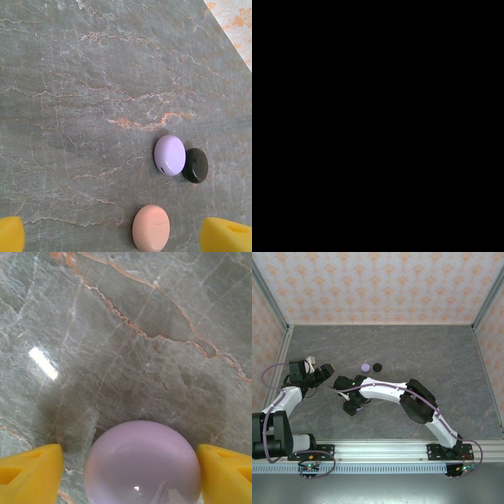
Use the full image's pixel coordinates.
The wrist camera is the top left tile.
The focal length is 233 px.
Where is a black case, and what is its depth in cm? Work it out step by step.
Pixel: (195, 166)
Edges: (192, 182), (200, 149)
Apparent span = √((200 − 192)² + (182 − 149)²) = 34 px
Physical span ≈ 4.7 cm
Distance from the camera = focal length × physical span ÷ apparent span = 233 × 4.7 ÷ 34 = 32.2 cm
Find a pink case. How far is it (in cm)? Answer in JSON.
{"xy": [151, 229], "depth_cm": 23.3}
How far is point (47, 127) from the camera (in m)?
0.19
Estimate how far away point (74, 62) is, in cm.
21.2
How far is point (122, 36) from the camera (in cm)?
26.3
